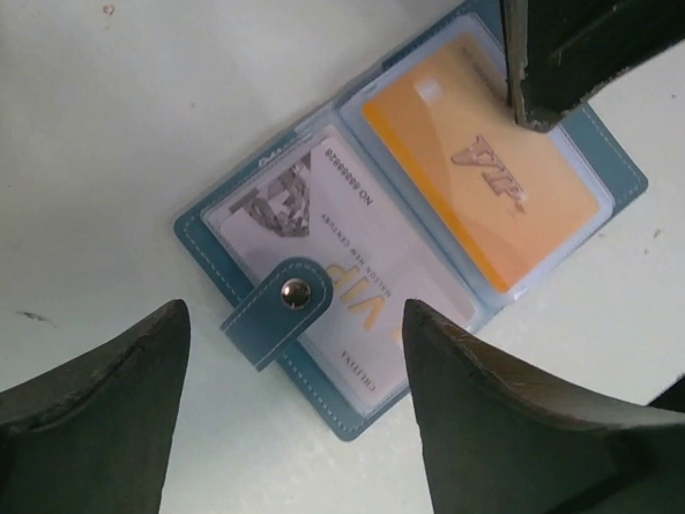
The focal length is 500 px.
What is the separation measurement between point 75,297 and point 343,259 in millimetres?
100

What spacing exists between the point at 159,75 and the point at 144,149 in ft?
0.093

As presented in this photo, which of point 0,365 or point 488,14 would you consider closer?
point 0,365

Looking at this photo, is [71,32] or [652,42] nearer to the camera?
[652,42]

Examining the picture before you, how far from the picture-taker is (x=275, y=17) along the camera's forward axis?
187mm

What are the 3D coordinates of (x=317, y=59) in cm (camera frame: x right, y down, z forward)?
(-1.0, -7.6, 19.0)

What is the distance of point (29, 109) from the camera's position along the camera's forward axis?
0.557 feet

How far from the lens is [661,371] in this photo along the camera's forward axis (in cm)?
21.7

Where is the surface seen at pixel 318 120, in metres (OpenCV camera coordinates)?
(-0.010, -0.052, 0.190)

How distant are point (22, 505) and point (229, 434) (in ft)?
0.424

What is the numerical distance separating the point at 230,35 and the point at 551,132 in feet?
0.416

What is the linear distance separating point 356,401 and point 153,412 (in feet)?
0.304

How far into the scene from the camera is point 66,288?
172mm

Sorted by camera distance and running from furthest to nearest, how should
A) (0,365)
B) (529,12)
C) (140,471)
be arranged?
(0,365) → (529,12) → (140,471)

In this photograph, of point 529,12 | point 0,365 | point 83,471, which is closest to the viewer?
point 83,471

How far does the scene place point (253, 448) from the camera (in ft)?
0.605

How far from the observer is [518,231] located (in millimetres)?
189

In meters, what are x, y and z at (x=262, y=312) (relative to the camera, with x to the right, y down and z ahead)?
(-0.027, 0.018, 0.164)

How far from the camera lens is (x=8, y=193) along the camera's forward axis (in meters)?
0.168

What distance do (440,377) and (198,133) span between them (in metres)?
0.126

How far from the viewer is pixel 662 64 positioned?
218 mm

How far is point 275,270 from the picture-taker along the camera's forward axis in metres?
0.166
